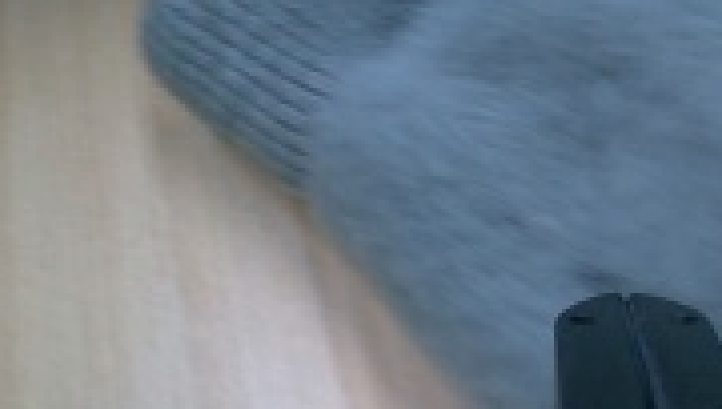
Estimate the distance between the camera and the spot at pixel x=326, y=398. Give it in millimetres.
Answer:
162 mm
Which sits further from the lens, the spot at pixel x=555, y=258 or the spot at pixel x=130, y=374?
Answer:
the spot at pixel x=130, y=374
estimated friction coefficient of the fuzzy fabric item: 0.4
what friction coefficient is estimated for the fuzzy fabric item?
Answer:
its friction coefficient is estimated at 0.4.
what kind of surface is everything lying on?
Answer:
a pale, wood-look surface
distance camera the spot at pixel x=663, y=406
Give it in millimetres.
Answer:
76 mm
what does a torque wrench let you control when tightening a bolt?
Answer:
how much torque is applied
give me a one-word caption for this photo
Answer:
knitwear
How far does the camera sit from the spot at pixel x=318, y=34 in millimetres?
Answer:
190 mm
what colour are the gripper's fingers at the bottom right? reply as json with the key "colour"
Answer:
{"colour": "black"}
